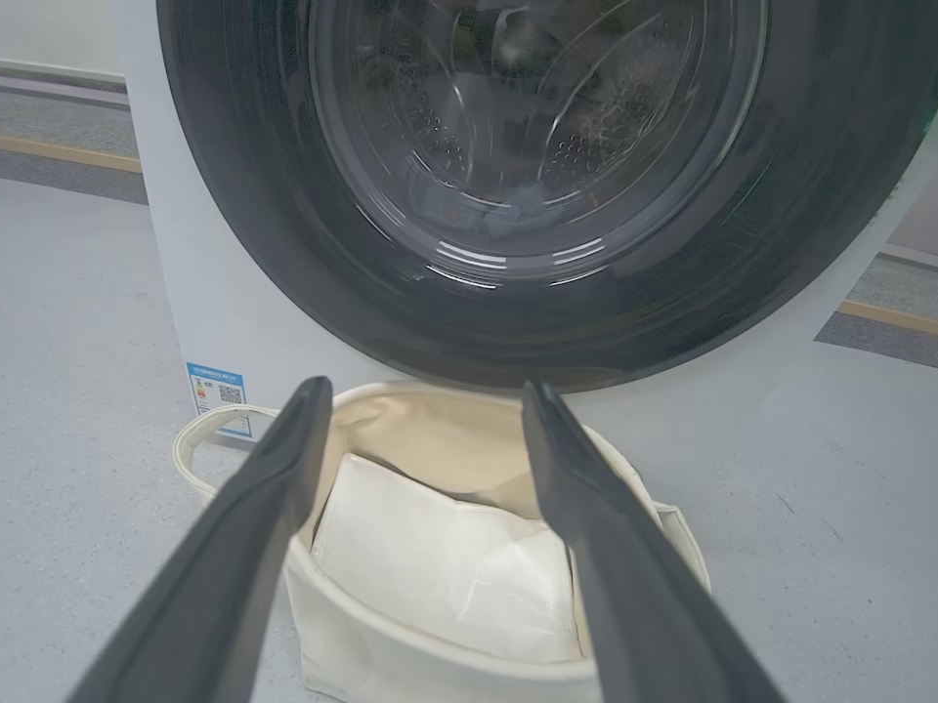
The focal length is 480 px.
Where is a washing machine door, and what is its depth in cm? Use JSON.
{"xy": [835, 176], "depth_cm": 29.1}
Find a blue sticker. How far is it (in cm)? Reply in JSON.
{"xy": [219, 391], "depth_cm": 56.4}
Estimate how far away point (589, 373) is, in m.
0.40
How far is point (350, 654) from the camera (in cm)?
34.4
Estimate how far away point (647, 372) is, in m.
0.39
